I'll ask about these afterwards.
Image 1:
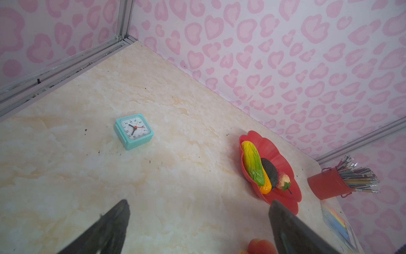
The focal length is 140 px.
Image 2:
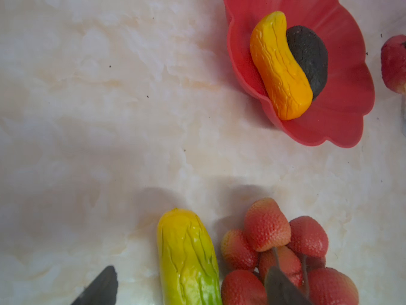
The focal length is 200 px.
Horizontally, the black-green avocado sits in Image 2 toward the right.
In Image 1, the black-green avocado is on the right.
